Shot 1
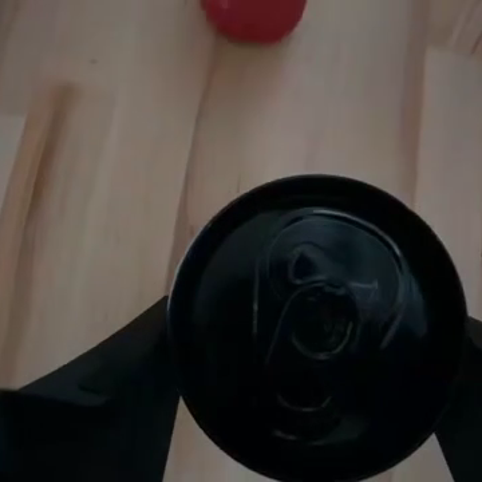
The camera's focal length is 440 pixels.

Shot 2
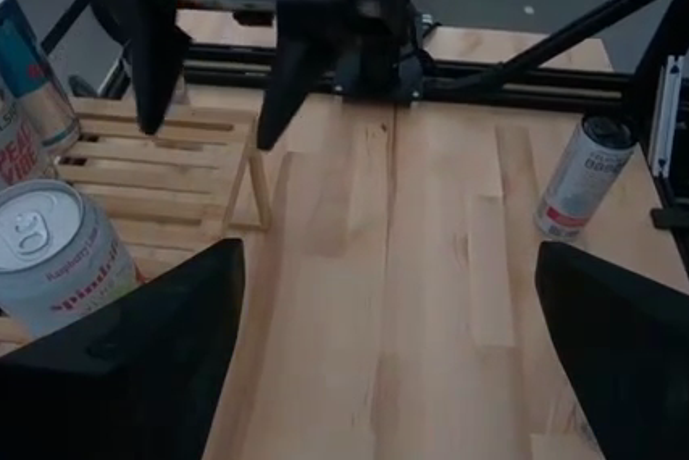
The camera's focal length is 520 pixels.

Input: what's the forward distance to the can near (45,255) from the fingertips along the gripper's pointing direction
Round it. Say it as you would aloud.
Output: Twelve centimetres
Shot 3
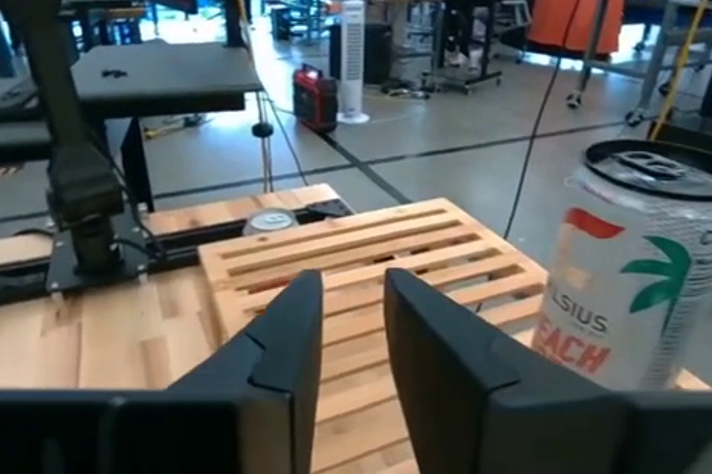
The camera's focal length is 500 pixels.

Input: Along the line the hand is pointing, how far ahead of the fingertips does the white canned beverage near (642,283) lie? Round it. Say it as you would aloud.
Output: Six centimetres
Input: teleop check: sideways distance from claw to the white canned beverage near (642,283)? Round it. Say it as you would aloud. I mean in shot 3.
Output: Eleven centimetres right
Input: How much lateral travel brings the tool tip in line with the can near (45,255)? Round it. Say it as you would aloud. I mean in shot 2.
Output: Sixteen centimetres left
